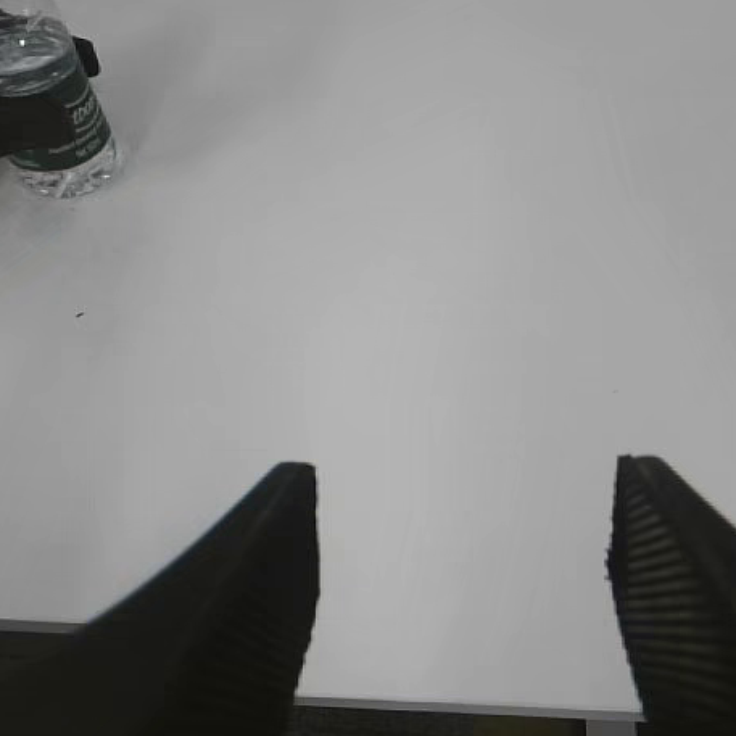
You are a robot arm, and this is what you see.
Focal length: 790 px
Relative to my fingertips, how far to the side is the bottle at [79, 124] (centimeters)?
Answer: left 22 centimeters
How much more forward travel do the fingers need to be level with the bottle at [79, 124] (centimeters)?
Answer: roughly 39 centimeters
